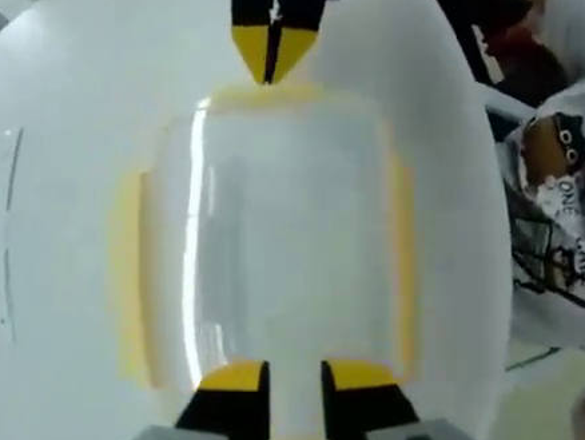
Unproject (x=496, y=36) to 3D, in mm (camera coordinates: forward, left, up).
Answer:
(531, -600, 550)

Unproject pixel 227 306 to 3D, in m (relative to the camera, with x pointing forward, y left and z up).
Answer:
(0.198, 0.048, -0.064)

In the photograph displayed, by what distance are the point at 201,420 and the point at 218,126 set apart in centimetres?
21.0

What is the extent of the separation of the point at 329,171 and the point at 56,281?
0.282 metres

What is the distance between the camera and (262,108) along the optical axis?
0.221 meters

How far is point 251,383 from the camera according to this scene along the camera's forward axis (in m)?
0.087

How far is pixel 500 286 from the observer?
195 millimetres

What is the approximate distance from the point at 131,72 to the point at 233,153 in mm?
163

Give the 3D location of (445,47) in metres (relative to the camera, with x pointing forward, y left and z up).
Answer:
(0.232, -0.166, 0.190)

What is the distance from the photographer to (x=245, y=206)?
0.209m

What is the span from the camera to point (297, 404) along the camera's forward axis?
0.609ft

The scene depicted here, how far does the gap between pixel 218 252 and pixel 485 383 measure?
266 mm

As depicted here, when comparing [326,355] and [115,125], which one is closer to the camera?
[326,355]

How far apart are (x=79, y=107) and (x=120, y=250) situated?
0.182 m

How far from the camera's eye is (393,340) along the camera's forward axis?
0.629ft

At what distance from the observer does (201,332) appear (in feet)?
0.642

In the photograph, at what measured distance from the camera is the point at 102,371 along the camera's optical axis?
7.50 inches

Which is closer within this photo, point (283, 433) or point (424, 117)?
point (283, 433)

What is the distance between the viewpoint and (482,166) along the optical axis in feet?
0.692

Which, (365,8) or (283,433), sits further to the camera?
(365,8)

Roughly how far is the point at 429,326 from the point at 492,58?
88.2cm
